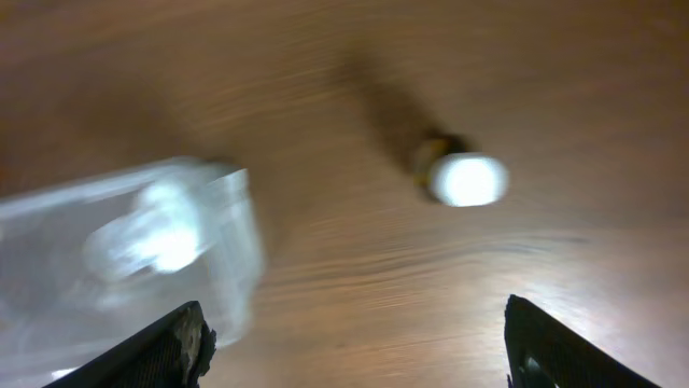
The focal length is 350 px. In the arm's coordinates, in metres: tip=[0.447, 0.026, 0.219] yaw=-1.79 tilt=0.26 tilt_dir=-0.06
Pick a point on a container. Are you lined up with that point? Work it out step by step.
Container: pixel (75, 308)
Where the gripper would land: (353, 188)
Gap right in the picture ≈ -0.285 m
Gap up in the picture ≈ -0.130 m
Picture right, in the arm's axes = (cos(yaw), sin(yaw)) = (cos(-1.79), sin(-1.79)) = (-0.217, -0.976)
Picture up, in the arm's axes = (-sin(yaw), cos(yaw)) = (0.976, -0.217)
Move = gap right · picture right + gap up · picture up = -0.285 · (-0.217, -0.976) + (-0.130) · (0.976, -0.217) = (-0.065, 0.306) m
Target = tip + move = (0.447, 0.026) + (-0.065, 0.306) = (0.382, 0.332) m
Distance to move = √((-0.065)² + 0.306²) = 0.313 m
Lined up (within 0.02 m)? 0.313 ≥ 0.02, so no
